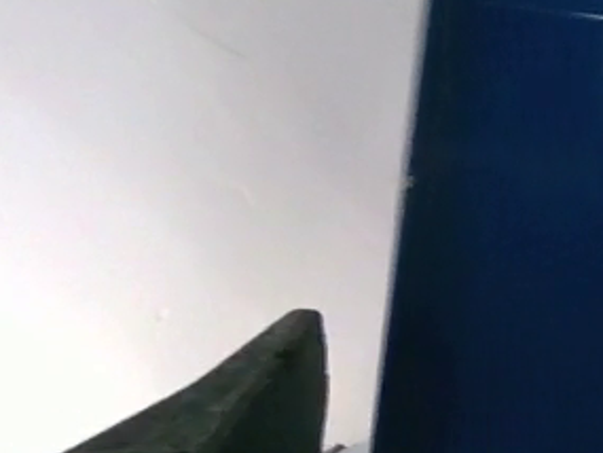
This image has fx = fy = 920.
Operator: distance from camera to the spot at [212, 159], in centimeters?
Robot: Relative to the camera, the spot at [212, 159] sits at a depth of 72.8 cm.
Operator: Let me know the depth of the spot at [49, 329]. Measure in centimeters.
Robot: The distance between the lens and the spot at [49, 329] is 78.1 cm.
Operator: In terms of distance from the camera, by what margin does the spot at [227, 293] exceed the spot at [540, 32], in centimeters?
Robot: From the camera, the spot at [227, 293] is more distant than the spot at [540, 32] by 68.4 cm.
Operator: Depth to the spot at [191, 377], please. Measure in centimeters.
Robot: The spot at [191, 377] lies at roughly 82.7 cm from the camera.
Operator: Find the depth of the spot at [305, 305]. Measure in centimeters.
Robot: From the lens, the spot at [305, 305] is about 81.0 cm away.
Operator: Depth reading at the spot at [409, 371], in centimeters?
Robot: The depth at the spot at [409, 371] is 11.6 cm.
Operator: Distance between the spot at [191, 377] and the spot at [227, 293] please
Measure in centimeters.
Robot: Between the spot at [191, 377] and the spot at [227, 293], the distance is 8.9 cm.
